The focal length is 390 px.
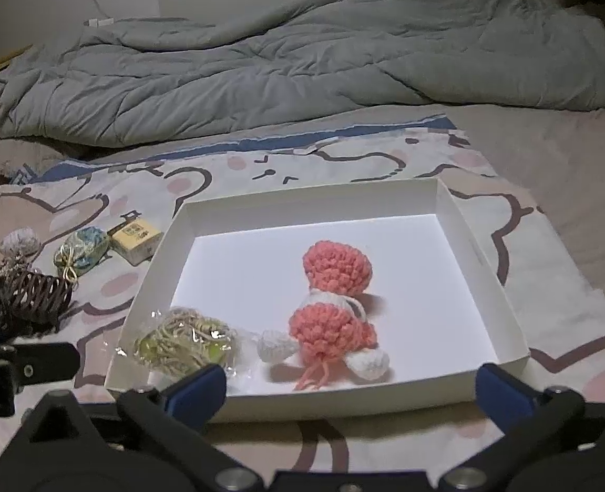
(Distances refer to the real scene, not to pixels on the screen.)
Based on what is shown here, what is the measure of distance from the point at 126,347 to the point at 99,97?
2.366 feet

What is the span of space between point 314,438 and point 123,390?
0.15m

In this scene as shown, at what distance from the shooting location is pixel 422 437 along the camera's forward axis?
242mm

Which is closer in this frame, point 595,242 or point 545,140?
point 595,242

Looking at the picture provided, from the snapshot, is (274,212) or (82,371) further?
(274,212)

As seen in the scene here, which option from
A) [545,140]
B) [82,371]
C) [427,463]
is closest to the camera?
[427,463]

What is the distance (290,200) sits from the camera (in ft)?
1.50

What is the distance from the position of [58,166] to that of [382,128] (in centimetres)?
67.0

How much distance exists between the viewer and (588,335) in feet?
0.86

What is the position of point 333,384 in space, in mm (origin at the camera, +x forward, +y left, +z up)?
(290, -23, -107)

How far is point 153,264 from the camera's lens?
0.38 metres

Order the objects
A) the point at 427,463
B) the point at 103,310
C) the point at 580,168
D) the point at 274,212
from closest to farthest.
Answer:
the point at 427,463 < the point at 103,310 < the point at 274,212 < the point at 580,168

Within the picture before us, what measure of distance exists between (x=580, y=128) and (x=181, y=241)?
32.67 inches

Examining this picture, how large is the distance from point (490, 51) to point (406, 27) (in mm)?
242

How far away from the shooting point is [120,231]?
474 mm

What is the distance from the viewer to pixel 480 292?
0.32 m

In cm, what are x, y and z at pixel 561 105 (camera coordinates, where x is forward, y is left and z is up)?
(77.2, -62.4, 36.4)

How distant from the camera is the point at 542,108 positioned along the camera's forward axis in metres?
0.78

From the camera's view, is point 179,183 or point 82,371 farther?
point 179,183

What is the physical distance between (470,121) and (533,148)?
0.15 m

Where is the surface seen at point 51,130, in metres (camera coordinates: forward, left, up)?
(0.748, 0.592, 0.272)

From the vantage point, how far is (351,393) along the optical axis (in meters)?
0.24

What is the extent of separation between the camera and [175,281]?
0.41m
